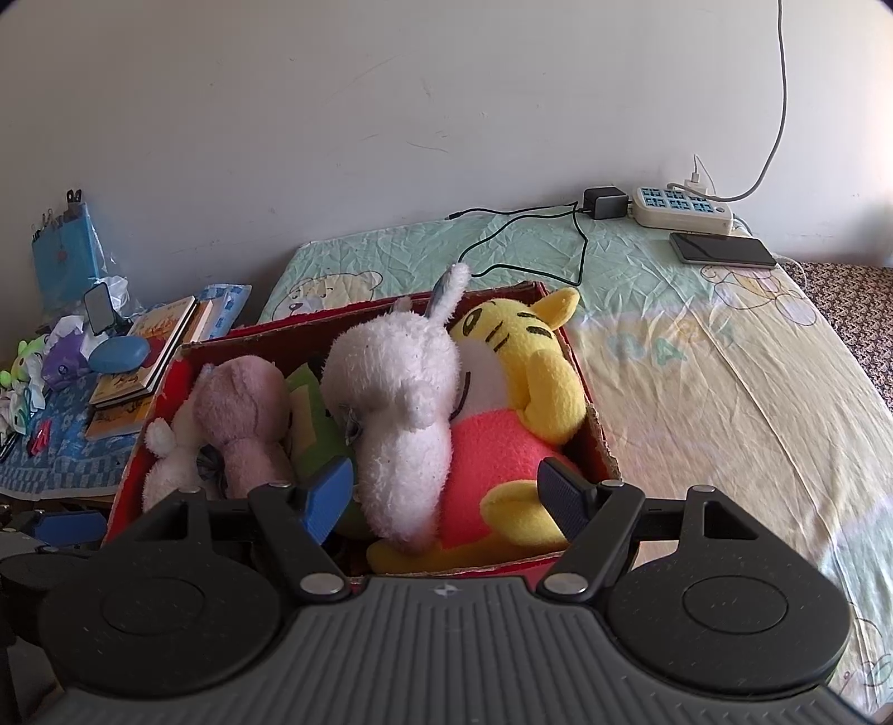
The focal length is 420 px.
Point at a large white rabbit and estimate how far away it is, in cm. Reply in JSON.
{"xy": [401, 413], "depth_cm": 17.5}
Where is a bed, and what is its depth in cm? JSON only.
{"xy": [724, 390], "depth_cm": 34.5}
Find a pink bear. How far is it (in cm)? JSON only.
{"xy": [239, 413], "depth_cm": 21.1}
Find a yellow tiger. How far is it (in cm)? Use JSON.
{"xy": [524, 362], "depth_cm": 21.5}
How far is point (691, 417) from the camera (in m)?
0.332
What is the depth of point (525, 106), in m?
0.546
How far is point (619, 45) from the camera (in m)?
0.462
